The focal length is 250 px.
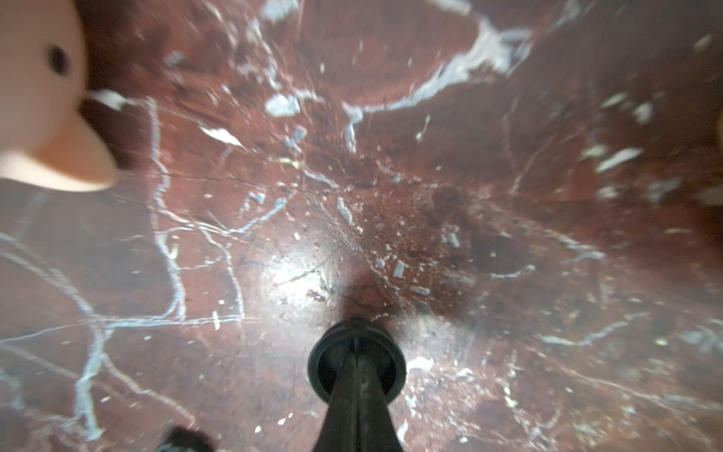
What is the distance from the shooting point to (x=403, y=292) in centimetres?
10.6

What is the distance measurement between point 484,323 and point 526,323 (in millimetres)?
16

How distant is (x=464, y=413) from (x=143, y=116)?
0.183m

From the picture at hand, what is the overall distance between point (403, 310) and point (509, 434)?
74 millimetres

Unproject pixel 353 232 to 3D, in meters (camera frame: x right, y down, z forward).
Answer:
(-0.001, 0.004, 0.103)

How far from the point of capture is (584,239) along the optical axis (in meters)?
0.093

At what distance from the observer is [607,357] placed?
0.333 ft

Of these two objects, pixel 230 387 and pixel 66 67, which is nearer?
pixel 66 67

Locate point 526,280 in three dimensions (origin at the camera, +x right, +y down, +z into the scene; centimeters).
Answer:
(6.7, 2.1, 9.9)

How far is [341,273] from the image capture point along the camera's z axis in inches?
4.25

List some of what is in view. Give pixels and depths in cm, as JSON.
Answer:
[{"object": "black disc", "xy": [314, 364], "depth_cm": 9.5}]

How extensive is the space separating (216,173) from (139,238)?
1.99 inches

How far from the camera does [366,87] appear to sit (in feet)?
0.298

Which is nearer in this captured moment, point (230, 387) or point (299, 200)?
point (299, 200)

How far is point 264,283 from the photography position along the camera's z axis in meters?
0.114

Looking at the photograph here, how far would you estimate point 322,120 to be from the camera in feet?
0.312

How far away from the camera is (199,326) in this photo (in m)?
0.124
